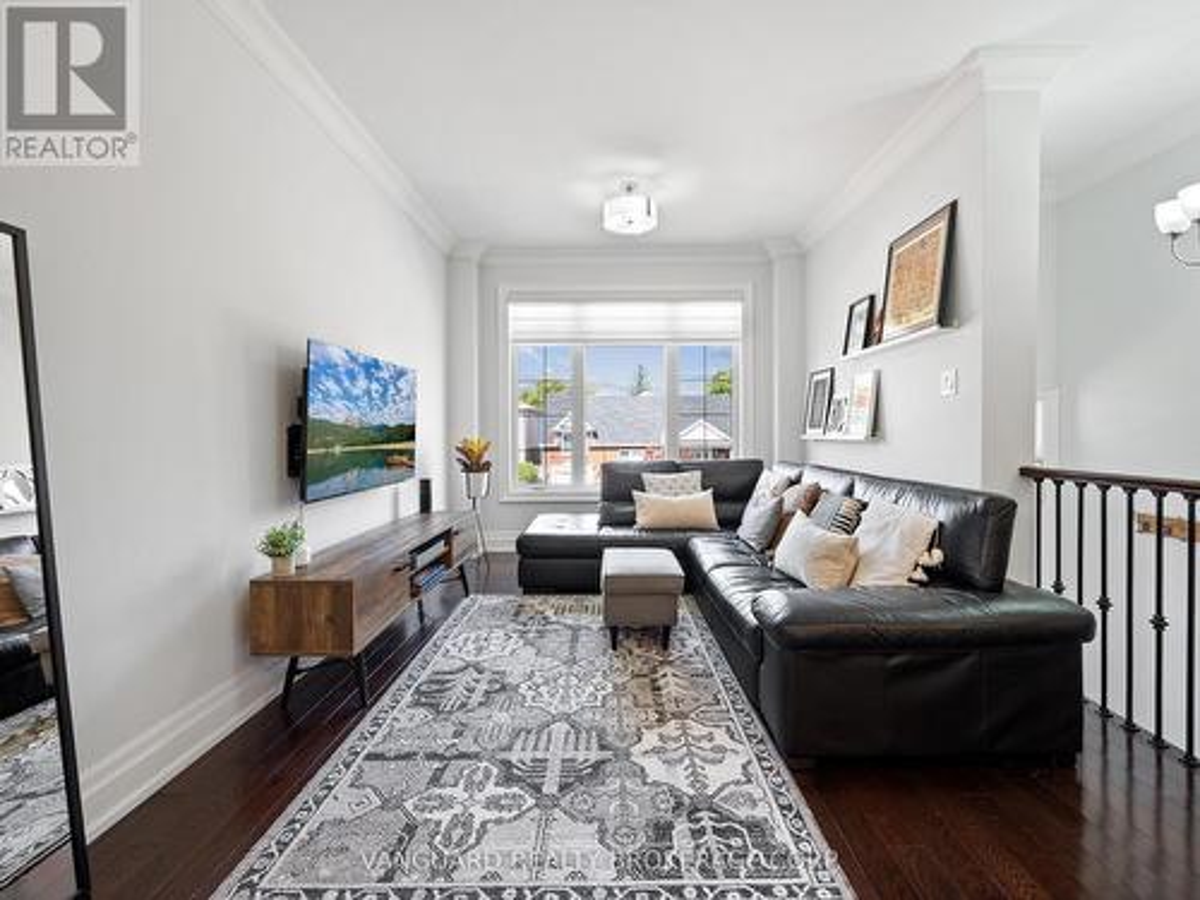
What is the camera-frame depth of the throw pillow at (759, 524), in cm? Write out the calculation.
Opposite edges: (778, 496), (757, 552)
Real size parallel to the image plane ≈ 37.1 cm
Apparent size = √((778 − 757)² + (552 − 496)²) = 60 px
Focal length ≈ 610 px
Depth = focal length × real size / apparent size = 610 × 37.1 / 60 = 377.2 cm
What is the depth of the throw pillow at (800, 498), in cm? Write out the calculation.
Opposite edges: (782, 497), (819, 497)
Real size parallel to the image plane ≈ 22.4 cm
Apparent size = 819 − 782 = 37 px
Depth = focal length × real size / apparent size = 610 × 22.4 / 37 = 369.3 cm
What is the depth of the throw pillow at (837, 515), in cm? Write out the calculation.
Opposite edges: (816, 503), (860, 521)
Real size parallel to the image plane ≈ 24.2 cm
Apparent size = √((860 − 816)² + (521 − 503)²) = 48 px
Depth = focal length × real size / apparent size = 610 × 24.2 / 48 = 307.5 cm
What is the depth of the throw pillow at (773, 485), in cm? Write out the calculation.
Opposite edges: (775, 466), (752, 499)
Real size parallel to the image plane ≈ 28.4 cm
Apparent size = √((775 − 752)² + (499 − 466)²) = 40 px
Depth = focal length × real size / apparent size = 610 × 28.4 / 40 = 433.1 cm
